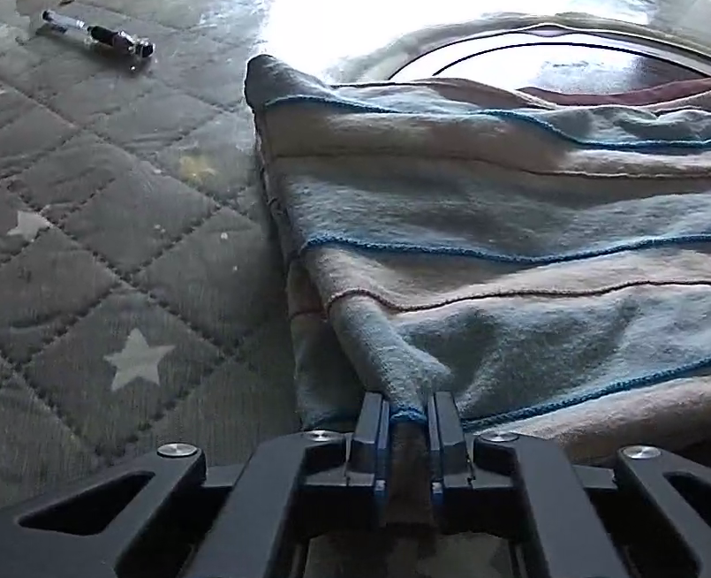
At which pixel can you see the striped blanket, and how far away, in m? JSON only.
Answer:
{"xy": [624, 239], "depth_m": 0.227}

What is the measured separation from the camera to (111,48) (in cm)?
39.2

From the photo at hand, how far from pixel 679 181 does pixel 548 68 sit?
0.445 feet

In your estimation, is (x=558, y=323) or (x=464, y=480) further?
(x=558, y=323)

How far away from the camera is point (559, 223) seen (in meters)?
0.229

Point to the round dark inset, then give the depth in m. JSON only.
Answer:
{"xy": [545, 62], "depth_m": 0.362}

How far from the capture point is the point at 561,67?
1.170 feet

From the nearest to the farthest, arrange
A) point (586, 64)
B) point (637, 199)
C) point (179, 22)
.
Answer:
1. point (637, 199)
2. point (586, 64)
3. point (179, 22)

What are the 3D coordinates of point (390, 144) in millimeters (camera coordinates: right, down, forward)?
(13, -53, 239)

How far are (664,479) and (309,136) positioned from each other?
18.6cm

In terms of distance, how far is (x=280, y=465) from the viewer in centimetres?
9.5

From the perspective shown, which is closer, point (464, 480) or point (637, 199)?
point (464, 480)

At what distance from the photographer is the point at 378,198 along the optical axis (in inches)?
8.92

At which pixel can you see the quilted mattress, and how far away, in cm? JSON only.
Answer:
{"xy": [33, 194], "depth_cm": 27.9}

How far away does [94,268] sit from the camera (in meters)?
0.243

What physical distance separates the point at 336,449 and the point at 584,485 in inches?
1.61

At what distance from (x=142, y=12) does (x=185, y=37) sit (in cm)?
7.5

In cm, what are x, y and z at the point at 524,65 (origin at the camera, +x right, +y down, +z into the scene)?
(9.7, -12.9, 35.7)

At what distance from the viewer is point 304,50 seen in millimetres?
373

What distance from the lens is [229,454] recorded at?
7.29 inches
